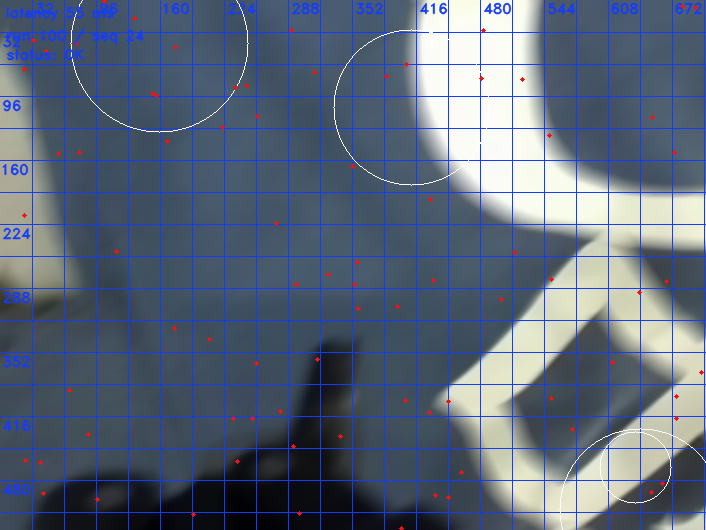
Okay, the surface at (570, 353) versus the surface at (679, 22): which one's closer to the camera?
the surface at (679, 22)
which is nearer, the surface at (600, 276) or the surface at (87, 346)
the surface at (600, 276)
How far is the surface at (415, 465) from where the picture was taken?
around 29.8 cm
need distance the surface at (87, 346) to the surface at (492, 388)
around 12.7 cm
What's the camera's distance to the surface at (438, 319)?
around 27.5 cm
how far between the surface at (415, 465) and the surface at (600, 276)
around 8.7 cm
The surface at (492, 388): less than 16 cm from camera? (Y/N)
N
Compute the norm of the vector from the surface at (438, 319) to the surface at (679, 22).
around 10.7 cm
